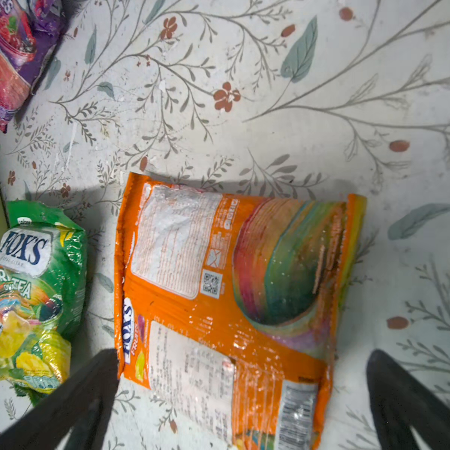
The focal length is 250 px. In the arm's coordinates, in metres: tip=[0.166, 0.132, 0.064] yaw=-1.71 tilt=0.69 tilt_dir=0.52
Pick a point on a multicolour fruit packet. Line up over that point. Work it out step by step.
Multicolour fruit packet: at (39, 272)
Where the gripper would land: (262, 339)
Error right in the picture ≈ -0.181 m
Error up in the picture ≈ 0.018 m
Picture right, in the arm's axes = (cos(yaw), sin(yaw)) = (cos(-1.71), sin(-1.71)) = (-0.139, -0.990)
Picture up, in the arm's axes = (-sin(yaw), cos(yaw)) = (0.990, -0.139)
Move = error right · picture right + error up · picture up = -0.181 · (-0.139, -0.990) + 0.018 · (0.990, -0.139) = (0.043, 0.177) m
Goal = tip + move = (0.166, 0.132) + (0.043, 0.177) = (0.209, 0.309) m
Distance to move = √(0.043² + 0.177²) = 0.182 m
Lined up before the move (within 0.02 m)? 0.182 ≥ 0.02, so no
